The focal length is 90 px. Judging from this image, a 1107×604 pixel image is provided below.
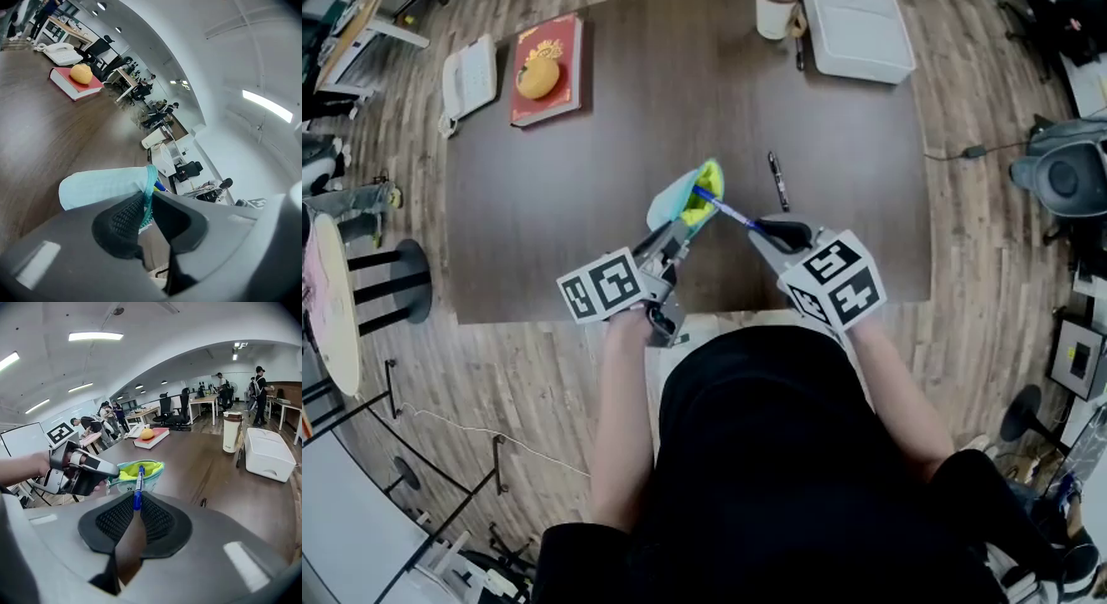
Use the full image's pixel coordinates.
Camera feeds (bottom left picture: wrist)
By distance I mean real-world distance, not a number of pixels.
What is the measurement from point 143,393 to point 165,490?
644.3 cm

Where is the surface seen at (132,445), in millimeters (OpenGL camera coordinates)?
(-158, 63, -740)

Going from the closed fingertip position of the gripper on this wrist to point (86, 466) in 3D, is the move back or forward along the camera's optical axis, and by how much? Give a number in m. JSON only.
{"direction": "forward", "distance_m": 0.040}

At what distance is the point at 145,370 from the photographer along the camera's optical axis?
2.458 m

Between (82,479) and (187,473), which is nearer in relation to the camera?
(82,479)

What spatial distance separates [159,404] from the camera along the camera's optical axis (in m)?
2.899

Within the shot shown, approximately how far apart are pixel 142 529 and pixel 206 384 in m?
6.178

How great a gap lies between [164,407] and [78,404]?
15.021 ft

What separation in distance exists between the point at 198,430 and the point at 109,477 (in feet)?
8.843

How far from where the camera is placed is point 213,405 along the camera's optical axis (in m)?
2.105

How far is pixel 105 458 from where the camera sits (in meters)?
0.667

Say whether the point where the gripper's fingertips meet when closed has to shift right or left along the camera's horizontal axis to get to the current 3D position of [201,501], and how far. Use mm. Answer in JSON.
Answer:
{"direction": "right", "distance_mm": 182}

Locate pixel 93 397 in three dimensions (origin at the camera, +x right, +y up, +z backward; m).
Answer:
(-3.219, 3.206, -3.957)

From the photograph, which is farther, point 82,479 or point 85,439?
point 85,439

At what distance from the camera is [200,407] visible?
10.592ft

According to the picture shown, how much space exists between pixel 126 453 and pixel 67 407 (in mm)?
5339

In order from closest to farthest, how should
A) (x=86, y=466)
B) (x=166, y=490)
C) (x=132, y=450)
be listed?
(x=86, y=466) < (x=166, y=490) < (x=132, y=450)

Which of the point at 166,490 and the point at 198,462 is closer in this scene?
the point at 166,490

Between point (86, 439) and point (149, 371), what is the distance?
3353mm

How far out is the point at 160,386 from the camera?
184.59 inches

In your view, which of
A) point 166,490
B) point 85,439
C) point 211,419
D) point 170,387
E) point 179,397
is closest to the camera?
point 166,490

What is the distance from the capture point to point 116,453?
692 mm

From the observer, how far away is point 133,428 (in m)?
0.941

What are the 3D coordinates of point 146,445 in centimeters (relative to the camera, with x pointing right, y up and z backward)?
(-3.0, 5.1, -60.3)

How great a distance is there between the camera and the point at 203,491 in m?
0.274

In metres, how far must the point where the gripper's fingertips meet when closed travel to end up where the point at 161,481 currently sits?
0.269

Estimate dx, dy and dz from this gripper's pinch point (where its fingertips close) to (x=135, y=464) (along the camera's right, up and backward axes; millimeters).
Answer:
(-16, 22, -107)
